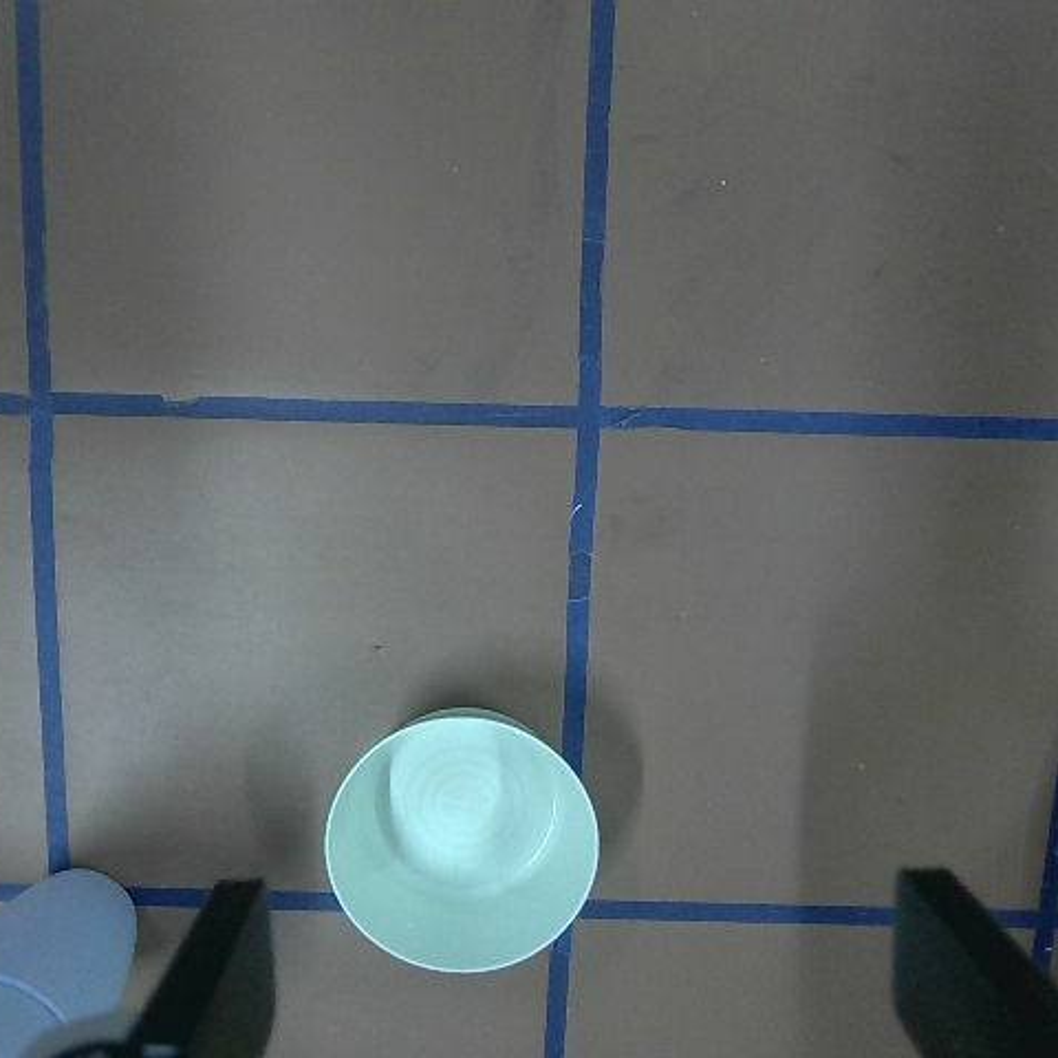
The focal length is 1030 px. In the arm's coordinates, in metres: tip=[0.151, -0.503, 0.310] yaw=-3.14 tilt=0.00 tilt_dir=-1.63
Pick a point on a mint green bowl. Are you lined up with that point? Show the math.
Mint green bowl: pixel (463, 827)
Going straight down, the gripper lands at: (528, 583)
Error right in the image ≈ -0.033 m
Error up in the image ≈ -0.118 m
Image right, in the arm's axes = (cos(yaw), sin(yaw)) = (cos(-3.14), sin(-3.14)) = (-1.000, -0.002)
Image up, in the arm's axes = (-sin(yaw), cos(yaw)) = (0.002, -1.000)
Move = error right * image right + error up * image up = -0.033 * (-1.000, -0.002) + (-0.118) * (0.002, -1.000) = (0.033, 0.118) m
Goal = tip + move = (0.151, -0.503) + (0.033, 0.118) = (0.184, -0.385) m
Length of the move = sqrt(0.033^2 + 0.118^2) = 0.123 m
Lined up (within 0.02 m)? 0.123 >= 0.02, so no
